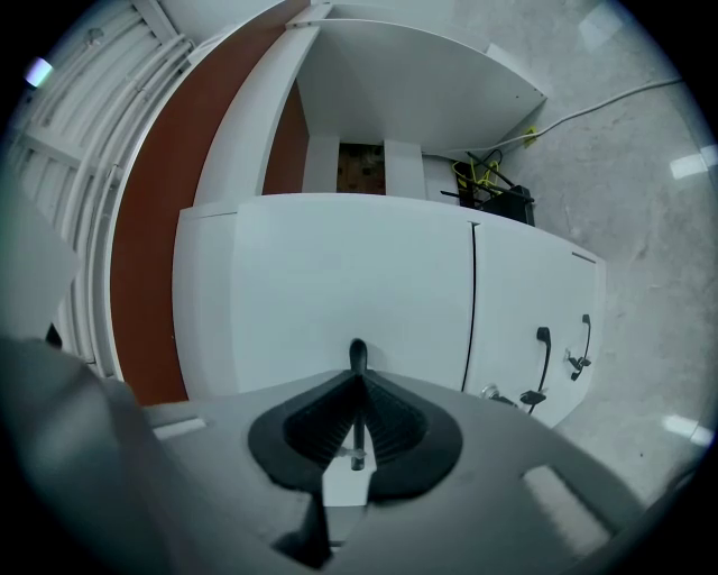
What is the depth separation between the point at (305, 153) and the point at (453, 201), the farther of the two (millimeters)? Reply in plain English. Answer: The point at (453, 201) sits 115 millimeters further back.
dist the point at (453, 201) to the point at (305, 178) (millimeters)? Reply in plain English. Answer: It's about 619 millimeters.
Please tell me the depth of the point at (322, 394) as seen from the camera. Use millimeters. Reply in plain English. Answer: Maybe 71 millimeters.
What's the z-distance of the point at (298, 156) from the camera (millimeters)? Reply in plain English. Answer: 461 millimeters or so.
